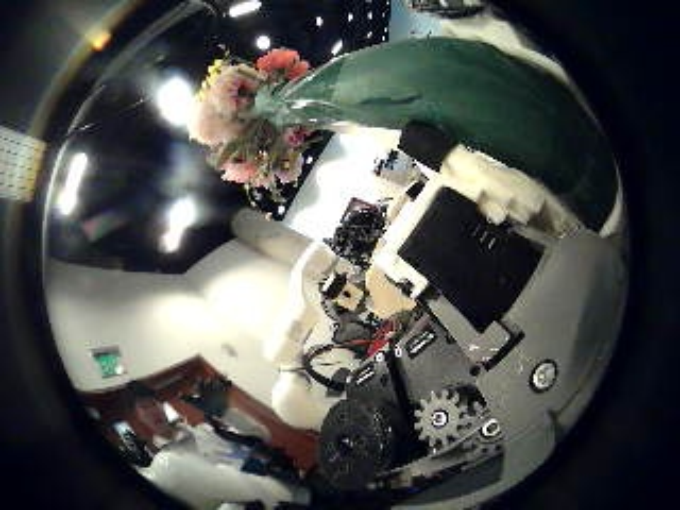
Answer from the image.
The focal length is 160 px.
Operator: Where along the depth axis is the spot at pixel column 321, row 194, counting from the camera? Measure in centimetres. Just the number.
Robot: 424.4
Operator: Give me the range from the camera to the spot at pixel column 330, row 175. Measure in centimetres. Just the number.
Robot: 434.4
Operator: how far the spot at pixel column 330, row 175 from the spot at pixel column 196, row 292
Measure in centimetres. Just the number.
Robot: 417.2
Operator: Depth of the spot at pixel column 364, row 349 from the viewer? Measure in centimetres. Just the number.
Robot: 195.1
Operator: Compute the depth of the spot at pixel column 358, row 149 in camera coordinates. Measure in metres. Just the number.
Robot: 4.426
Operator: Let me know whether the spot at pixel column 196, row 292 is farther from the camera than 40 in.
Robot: yes
